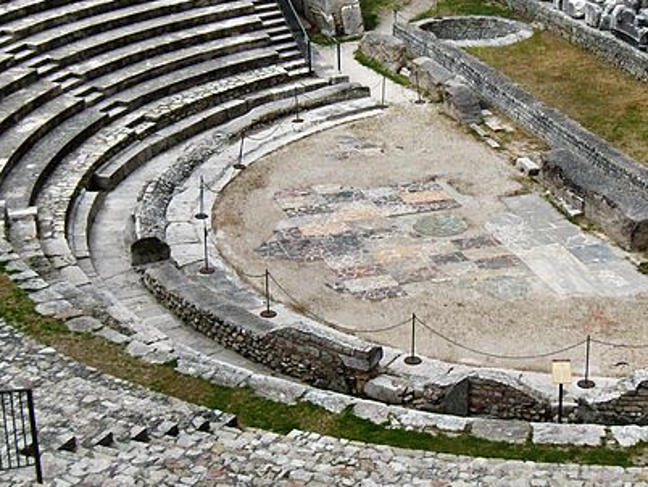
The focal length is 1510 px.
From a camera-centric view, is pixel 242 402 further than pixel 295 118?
No

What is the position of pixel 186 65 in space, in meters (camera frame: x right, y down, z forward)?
(-2.42, -3.14, 26.75)

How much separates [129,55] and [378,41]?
17.8 ft

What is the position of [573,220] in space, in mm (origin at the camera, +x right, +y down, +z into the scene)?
(3598, -337, 21698)

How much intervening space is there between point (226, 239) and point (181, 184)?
211 centimetres

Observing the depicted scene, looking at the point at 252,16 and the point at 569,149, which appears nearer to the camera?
the point at 569,149

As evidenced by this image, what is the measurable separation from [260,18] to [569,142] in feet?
23.9

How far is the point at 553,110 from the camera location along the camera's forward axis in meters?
24.9

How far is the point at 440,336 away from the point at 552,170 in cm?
527

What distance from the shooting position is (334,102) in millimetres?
27097

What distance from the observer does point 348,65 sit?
29.0m

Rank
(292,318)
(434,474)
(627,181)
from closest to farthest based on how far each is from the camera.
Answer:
1. (434,474)
2. (292,318)
3. (627,181)

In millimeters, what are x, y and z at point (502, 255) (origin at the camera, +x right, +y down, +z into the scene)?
(2436, 166, 20594)

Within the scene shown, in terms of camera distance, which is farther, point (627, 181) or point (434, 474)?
point (627, 181)

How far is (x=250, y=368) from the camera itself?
57.4 feet

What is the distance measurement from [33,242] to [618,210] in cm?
789

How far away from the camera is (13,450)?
510 inches

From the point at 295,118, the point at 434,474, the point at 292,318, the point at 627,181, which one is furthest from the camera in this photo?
the point at 295,118

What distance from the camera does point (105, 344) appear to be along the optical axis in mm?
16479

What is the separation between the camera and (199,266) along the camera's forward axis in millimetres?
20420

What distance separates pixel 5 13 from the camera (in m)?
25.2

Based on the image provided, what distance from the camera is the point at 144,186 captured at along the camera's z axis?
23226 mm

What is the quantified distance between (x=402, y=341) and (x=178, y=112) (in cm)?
864
